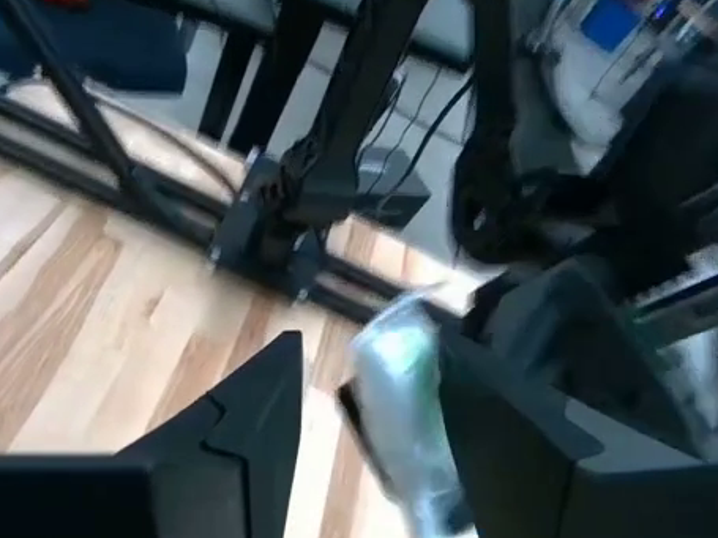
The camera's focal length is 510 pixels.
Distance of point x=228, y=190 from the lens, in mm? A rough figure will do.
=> roughly 639 millimeters
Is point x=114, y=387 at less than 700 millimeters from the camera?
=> yes
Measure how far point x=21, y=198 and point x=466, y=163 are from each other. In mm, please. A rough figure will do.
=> roughly 456 millimeters
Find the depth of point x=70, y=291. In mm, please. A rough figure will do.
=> roughly 469 millimeters
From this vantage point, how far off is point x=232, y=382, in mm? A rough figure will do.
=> roughly 79 millimeters
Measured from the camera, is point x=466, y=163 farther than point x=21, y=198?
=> no
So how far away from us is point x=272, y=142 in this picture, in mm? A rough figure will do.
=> roughly 1049 millimeters
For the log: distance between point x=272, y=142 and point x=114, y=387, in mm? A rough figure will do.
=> roughly 714 millimeters
